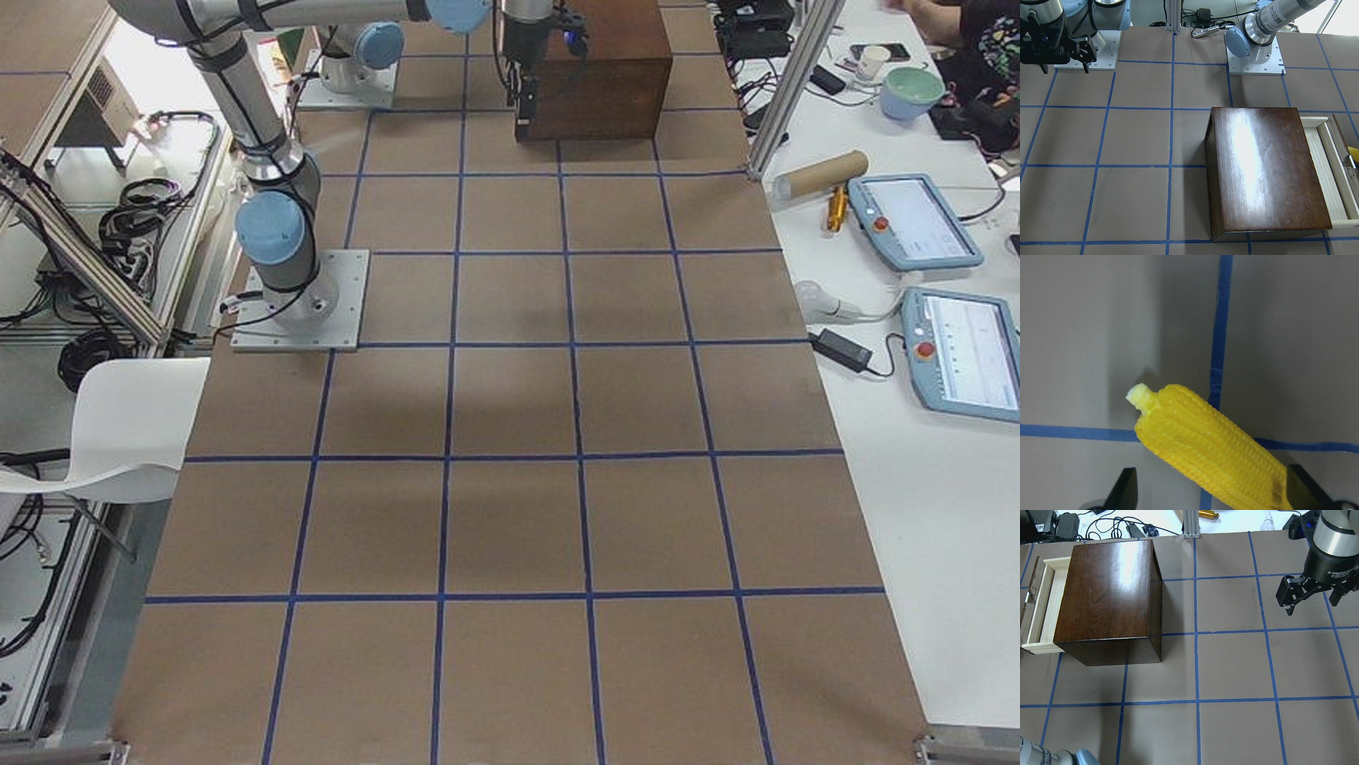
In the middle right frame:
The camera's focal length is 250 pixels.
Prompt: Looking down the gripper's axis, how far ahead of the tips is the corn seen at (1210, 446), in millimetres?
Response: 7

